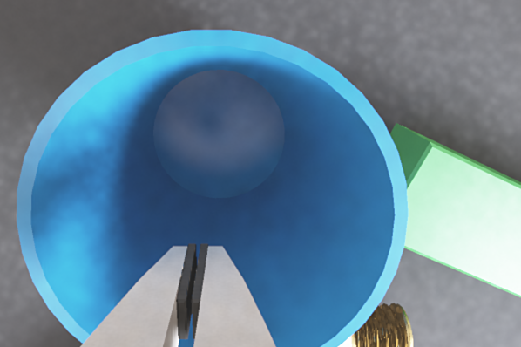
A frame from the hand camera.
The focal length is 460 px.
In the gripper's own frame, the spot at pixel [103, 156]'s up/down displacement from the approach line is 0.02 m up.
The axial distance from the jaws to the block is 0.05 m.
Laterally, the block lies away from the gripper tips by 0.09 m to the right.
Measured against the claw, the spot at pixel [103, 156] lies left.
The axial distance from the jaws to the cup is 0.08 m.
